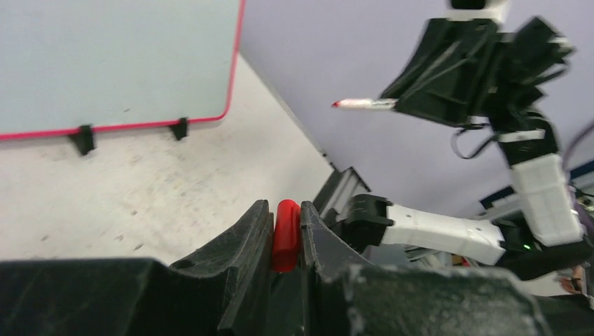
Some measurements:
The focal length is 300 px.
What's the depth of the spot at x=533, y=127 in this frame in centimeters?
35.5 cm
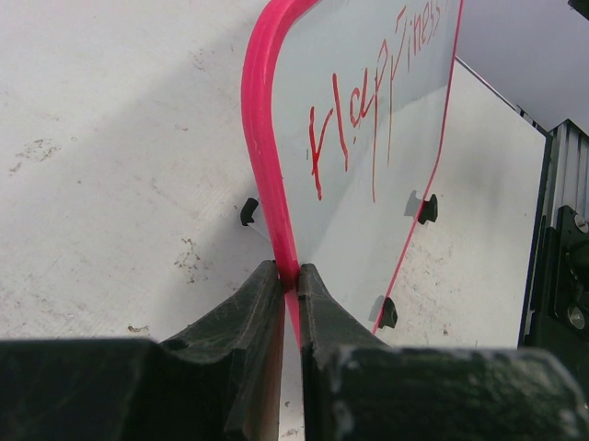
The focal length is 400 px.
What's the depth of the spot at x=350, y=104 in this frame in centimeters?
16.7 cm
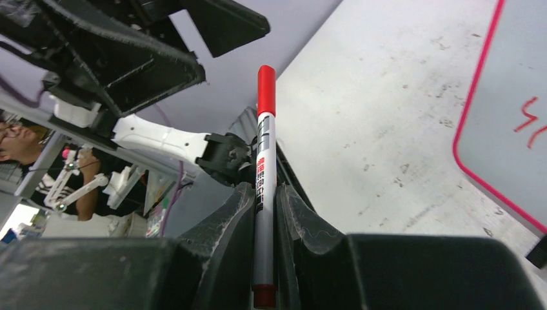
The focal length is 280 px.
What's the depth of the spot at x=405, y=131 in this frame in centimeters?
40.5 cm
